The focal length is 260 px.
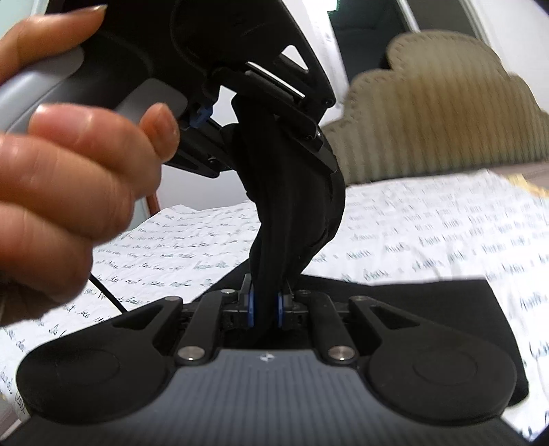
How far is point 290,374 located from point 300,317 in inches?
1.81

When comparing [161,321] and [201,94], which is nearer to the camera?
[161,321]

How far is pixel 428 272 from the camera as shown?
28.0 cm

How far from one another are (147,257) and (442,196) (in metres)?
0.786

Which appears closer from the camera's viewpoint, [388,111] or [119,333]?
[119,333]

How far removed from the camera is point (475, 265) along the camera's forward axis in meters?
0.252

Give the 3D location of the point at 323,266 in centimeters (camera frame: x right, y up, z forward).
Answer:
(8.2, -6.7, 37.6)

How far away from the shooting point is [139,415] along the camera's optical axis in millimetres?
33

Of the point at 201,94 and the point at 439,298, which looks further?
the point at 439,298

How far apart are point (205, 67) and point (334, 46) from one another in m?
1.354

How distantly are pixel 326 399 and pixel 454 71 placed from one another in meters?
1.528

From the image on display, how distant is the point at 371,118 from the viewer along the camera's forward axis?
1075 mm

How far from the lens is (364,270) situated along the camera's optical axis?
336mm

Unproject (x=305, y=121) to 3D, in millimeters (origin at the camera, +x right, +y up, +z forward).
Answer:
(19, 52, 125)

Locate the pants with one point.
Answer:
(292,213)

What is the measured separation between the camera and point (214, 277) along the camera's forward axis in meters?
0.414

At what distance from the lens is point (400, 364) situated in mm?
48

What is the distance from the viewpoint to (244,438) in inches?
1.27
